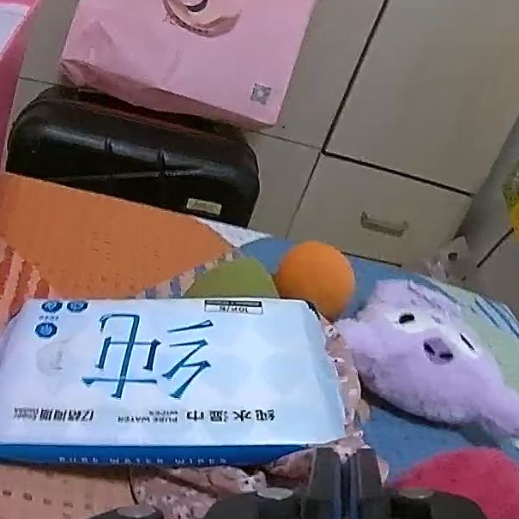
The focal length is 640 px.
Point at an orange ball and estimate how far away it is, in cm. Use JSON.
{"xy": [315, 274], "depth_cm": 31.2}
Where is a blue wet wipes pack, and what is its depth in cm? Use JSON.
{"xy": [91, 383], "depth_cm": 19.8}
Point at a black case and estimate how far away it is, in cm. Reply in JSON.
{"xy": [76, 139], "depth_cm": 74.7}
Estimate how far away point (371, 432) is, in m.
0.273
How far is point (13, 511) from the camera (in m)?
0.170
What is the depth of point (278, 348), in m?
0.221
